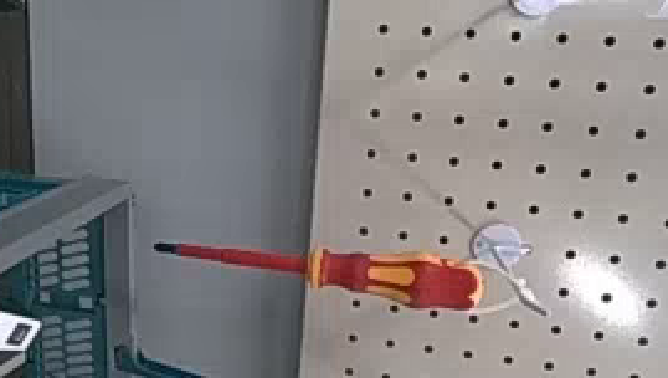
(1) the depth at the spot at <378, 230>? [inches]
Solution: About 16.0 inches.
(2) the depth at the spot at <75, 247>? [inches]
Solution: About 13.4 inches.
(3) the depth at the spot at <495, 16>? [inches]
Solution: About 14.5 inches.
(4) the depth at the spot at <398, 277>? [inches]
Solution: About 12.6 inches.
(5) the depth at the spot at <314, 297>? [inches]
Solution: About 16.5 inches.
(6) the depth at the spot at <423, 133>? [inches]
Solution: About 15.3 inches.
